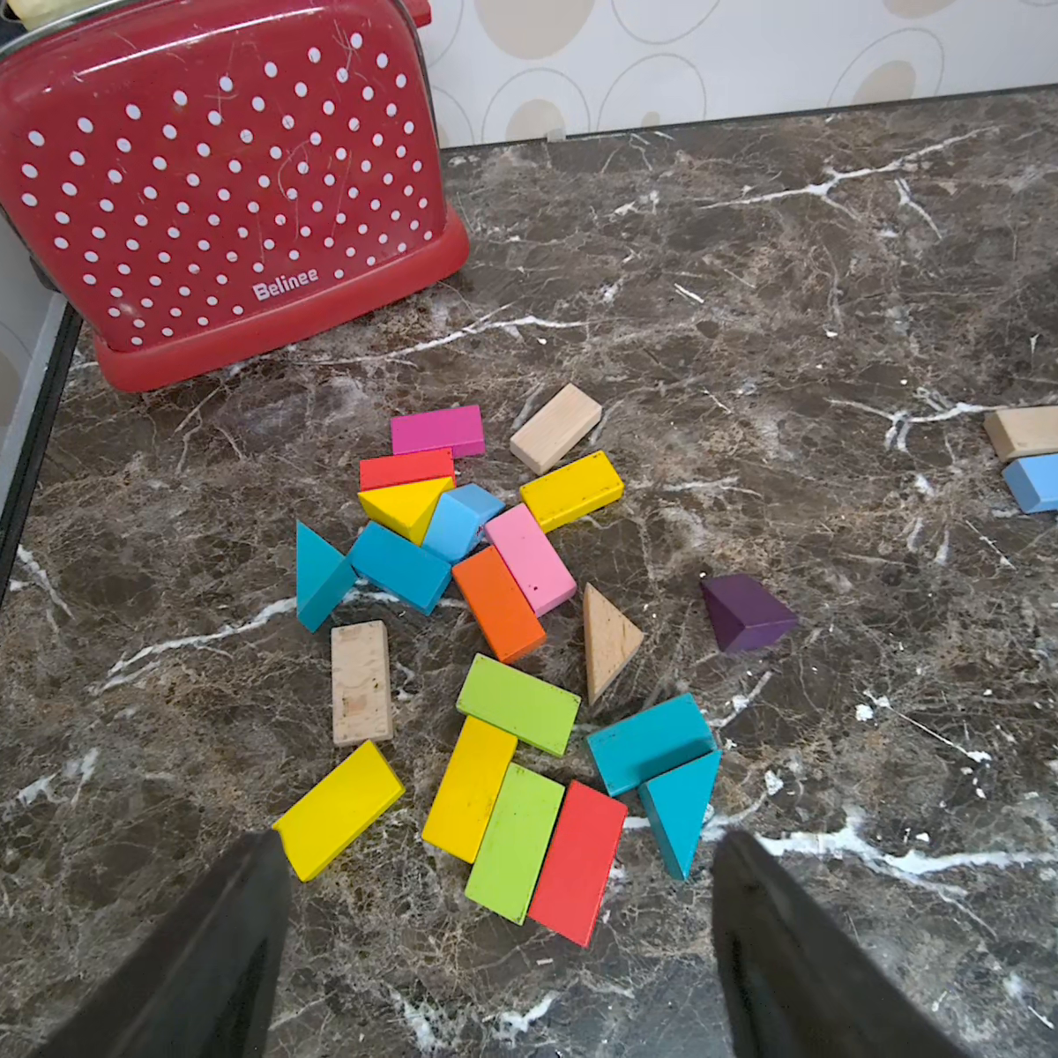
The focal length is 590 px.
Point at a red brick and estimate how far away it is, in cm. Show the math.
Location: (576, 861)
Endpoints: (547, 853), (609, 873)
Apparent span = √((609 − 547)² + (873 − 853)²) = 65 px
True span ≈ 3.0 cm
Depth = focal length × true span / apparent span = 590 × 3.0 / 65 = 27.2 cm
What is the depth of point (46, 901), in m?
0.298
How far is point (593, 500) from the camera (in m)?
0.363
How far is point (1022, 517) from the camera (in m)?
0.358
